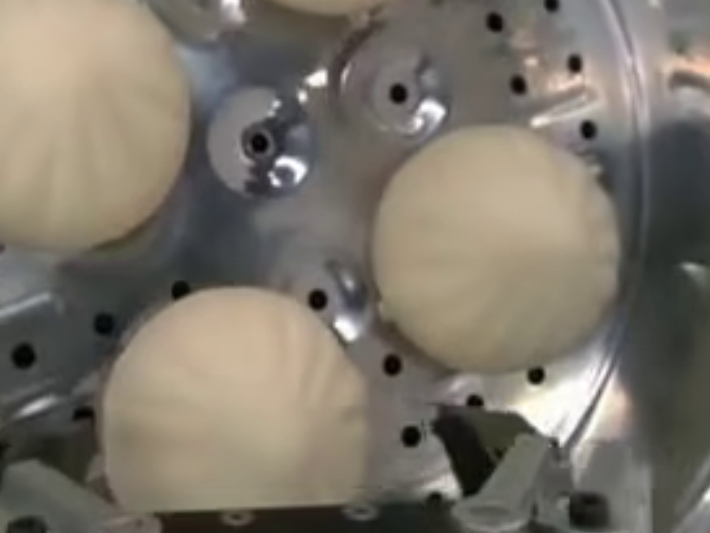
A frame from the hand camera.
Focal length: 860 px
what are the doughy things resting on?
A perforated metal steamer tray.
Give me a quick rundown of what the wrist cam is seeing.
Several pale, round buns with pleated tops are spaced out on a shiny metal steamer tray with holes in it. One bun is only just visible at the top edge. Parts of the gripper show along the bottom of the frame.
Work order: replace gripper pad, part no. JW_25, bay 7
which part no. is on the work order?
JW_25
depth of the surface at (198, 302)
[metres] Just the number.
0.248
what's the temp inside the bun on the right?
Can't tell from a photo.
